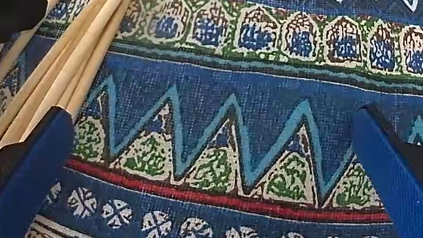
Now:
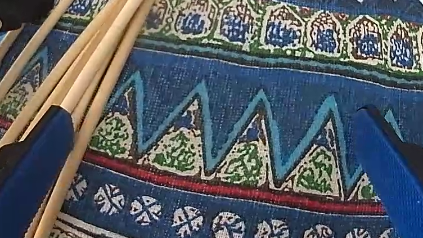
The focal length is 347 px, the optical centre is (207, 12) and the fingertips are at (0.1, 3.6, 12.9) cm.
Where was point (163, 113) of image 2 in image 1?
[134, 117]
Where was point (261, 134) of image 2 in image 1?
[231, 140]
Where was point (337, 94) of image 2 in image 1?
[312, 99]
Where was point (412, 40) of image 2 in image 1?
[393, 41]
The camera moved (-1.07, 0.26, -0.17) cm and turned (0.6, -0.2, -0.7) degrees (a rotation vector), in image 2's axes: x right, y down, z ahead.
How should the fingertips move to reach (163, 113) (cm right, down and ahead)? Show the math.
In image 1: (134, 117)
Lens distortion: small
With the camera's turn undone = (134, 117) rotated by (-0.6, 0.2, 0.7) degrees = (134, 120)
Parallax in x = 134 − 163 = -29 px
Pixels from centre = 134 − 207 = -73 px
Depth = (focal length × move right − pixels from centre × move ahead) / parallax = (347 × (-1.07) − (-73) × (-0.17)) / (-29) = (-371.29 − 12.41) / (-29) = -383.7 / (-29) = 13.2 cm
Right of the camera ≈ -1.7 cm
Down from the camera ≈ 4.0 cm
From the fingertips = (right, down, depth) − fingertips = (-1.7, 4.0, 13.2) − (0.1, 3.6, 12.9) = (-1.8, 0.4, 0.3) cm
Between the fingers? yes
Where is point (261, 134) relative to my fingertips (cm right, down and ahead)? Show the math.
In image 1: (231, 140)
Lens distortion: too large to triangulate
Depth ≈ 11.7 cm
Right of the camera ≈ 1.9 cm
Down from the camera ≈ 4.3 cm
From the fingertips = (right, down, depth) − fingertips = (1.9, 4.3, 11.7) − (0.1, 3.6, 12.9) = (1.8, 0.7, -1.2) cm
Between the fingers? yes
